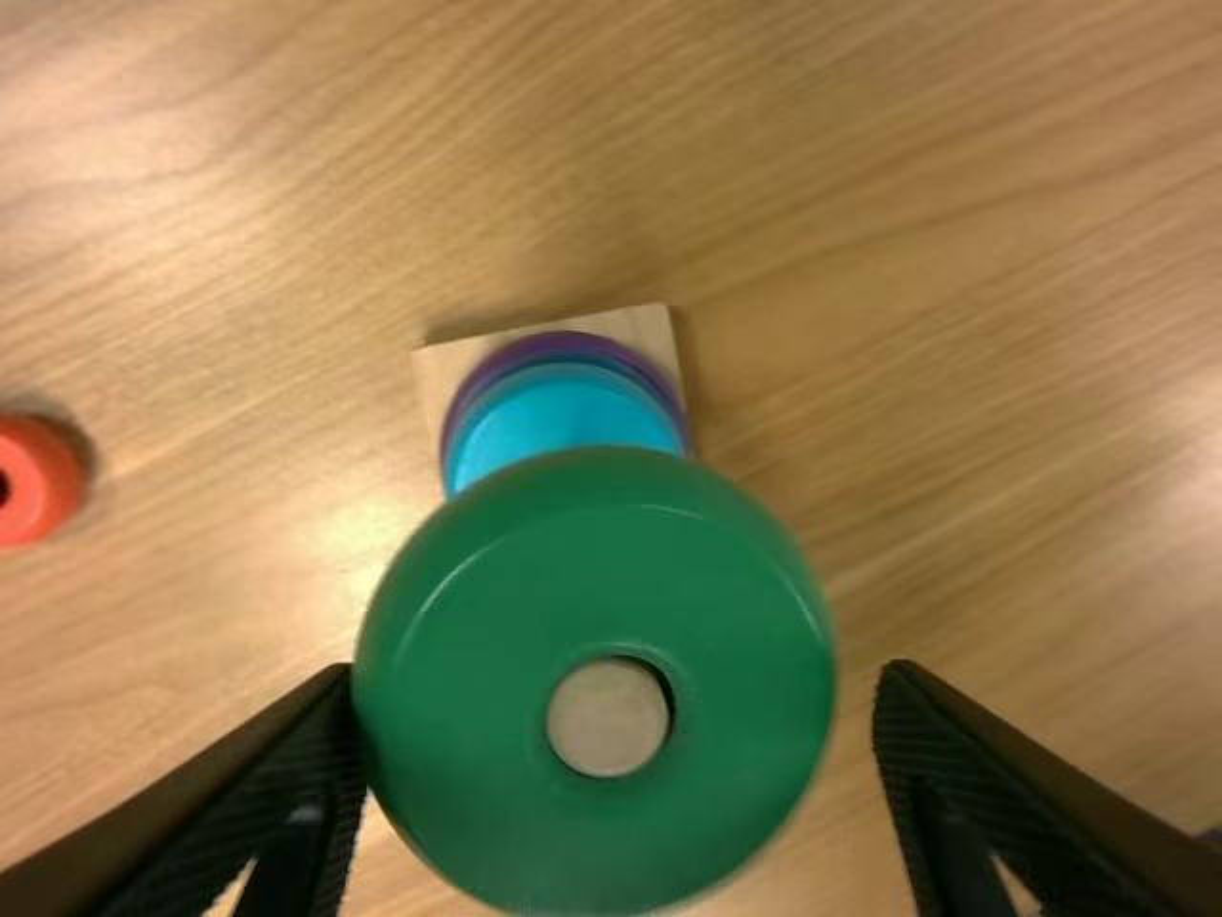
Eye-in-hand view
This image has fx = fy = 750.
How wide does the hand have to open to take the peg at (606,719)? Measure in centimetres.
1.4 centimetres
What's the camera's distance to the peg at (606,719)? Measure in centimetres.
8.5 centimetres
